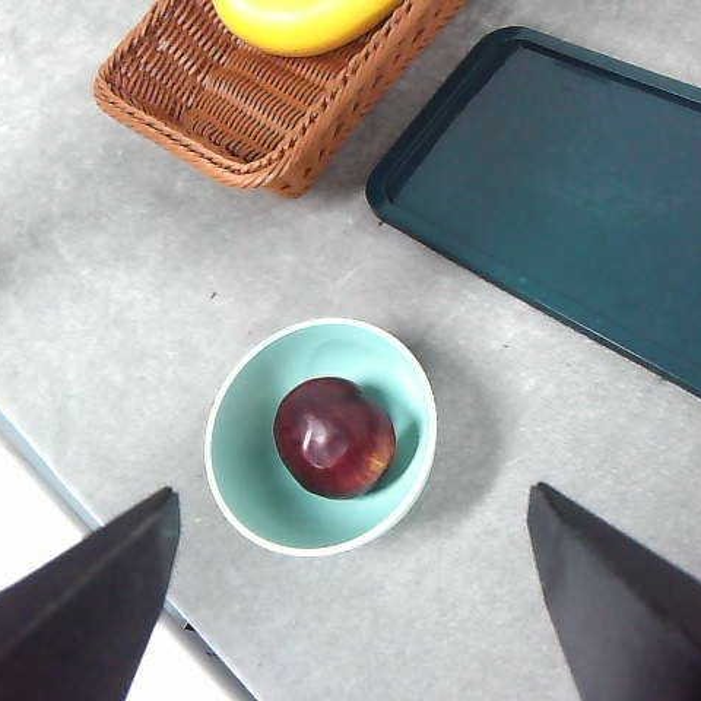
Which way should the gripper drift, right or left, to steer clear of the dark green tray at (x=622, y=196)?
left
Should a centred tool travel away from or towards the left side of the frame to grab the dark green tray at (x=622, y=196)?
away from
